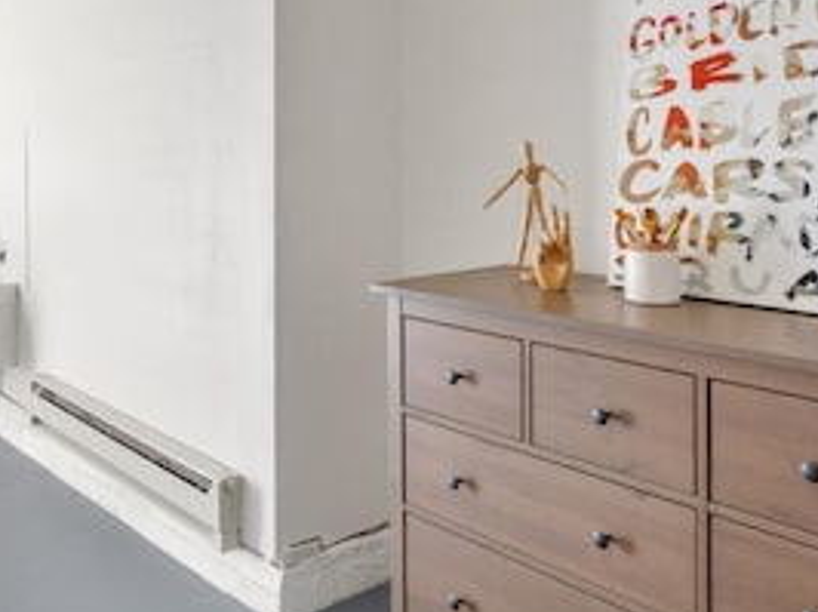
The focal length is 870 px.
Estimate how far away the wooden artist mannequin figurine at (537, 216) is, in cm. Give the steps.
Opposite edges: (509, 172), (568, 285)
Actual size ~ 33.1 cm
Size in pixels = sqrt((568 - 509)**2 + (285 - 172)**2) = 127 px
Distance from the camera = focal length * actual size / size in pixels = 870 * 33.1 / 127 = 226.7 cm
